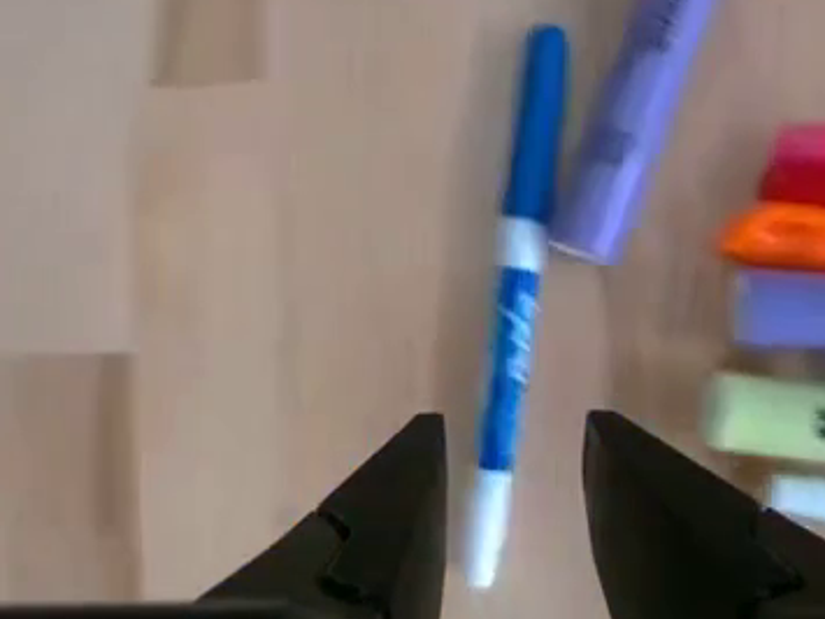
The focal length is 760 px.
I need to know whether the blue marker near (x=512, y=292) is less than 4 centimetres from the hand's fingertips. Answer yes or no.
No.
